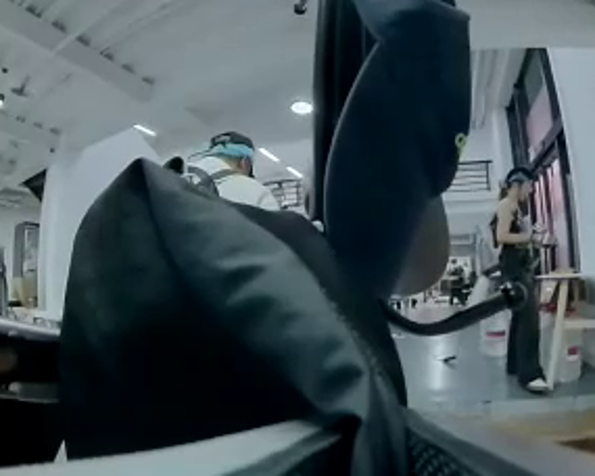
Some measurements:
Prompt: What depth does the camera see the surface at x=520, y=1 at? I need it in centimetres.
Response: Its depth is about 151.4 centimetres.

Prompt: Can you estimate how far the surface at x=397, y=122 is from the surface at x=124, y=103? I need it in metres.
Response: About 3.417 metres.

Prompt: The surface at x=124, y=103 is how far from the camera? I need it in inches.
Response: Its depth is about 112.4 inches.

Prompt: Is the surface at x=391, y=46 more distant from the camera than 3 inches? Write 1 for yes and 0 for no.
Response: 1

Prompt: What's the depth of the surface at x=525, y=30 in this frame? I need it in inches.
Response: About 62.0 inches.

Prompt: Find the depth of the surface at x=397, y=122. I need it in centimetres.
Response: Its depth is about 15.1 centimetres.

